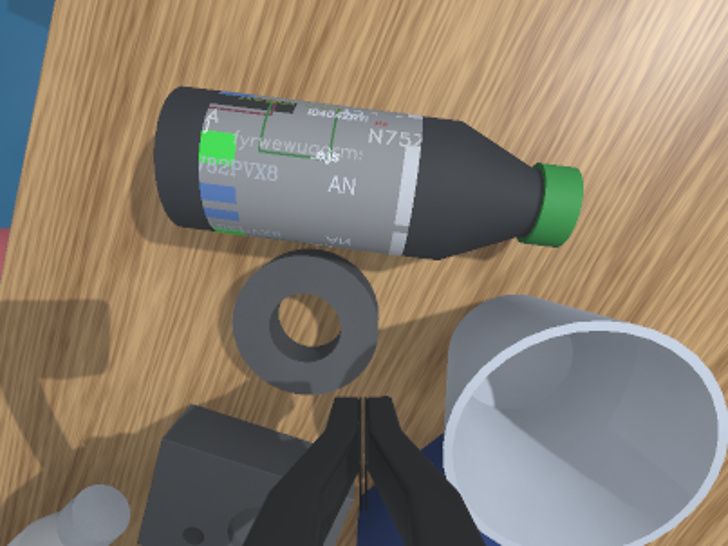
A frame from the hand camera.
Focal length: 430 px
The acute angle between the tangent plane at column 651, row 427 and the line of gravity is 10°.
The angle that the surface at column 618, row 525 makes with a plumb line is 10°.
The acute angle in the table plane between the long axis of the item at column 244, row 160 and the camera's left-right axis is 7°.
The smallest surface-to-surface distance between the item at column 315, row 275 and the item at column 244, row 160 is 0.007 m.
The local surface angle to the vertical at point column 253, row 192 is 74°.
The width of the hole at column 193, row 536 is 0.011 m.
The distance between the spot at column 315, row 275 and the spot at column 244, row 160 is 0.058 m.
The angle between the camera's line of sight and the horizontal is 78°.
